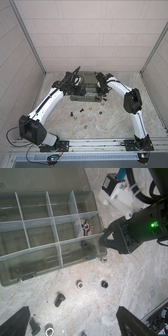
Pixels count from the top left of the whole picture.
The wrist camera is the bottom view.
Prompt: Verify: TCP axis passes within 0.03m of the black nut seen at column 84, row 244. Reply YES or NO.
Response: NO

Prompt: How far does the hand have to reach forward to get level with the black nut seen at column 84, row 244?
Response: 25.0cm

